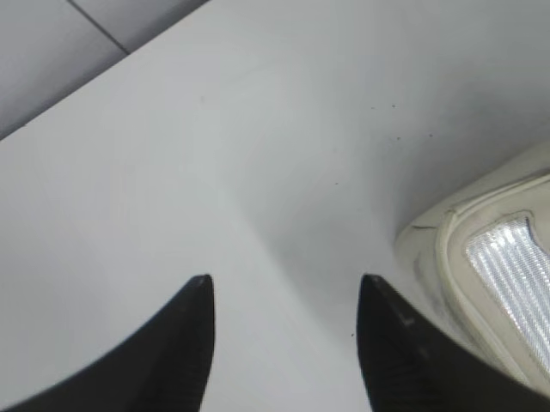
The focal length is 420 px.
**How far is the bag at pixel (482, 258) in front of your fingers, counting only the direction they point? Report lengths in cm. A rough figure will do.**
around 11 centimetres

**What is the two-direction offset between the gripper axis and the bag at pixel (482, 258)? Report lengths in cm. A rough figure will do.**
right 11 centimetres / down 5 centimetres

